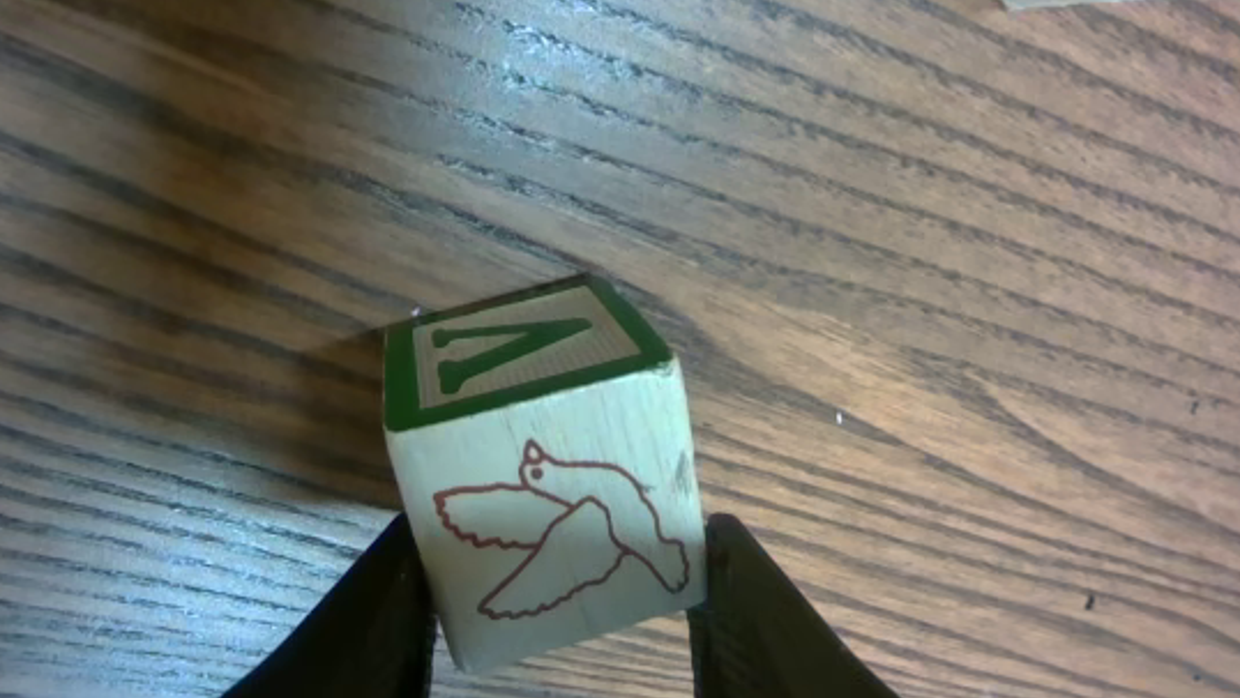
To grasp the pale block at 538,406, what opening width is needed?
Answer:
3.0 cm
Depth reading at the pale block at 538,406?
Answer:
7.5 cm
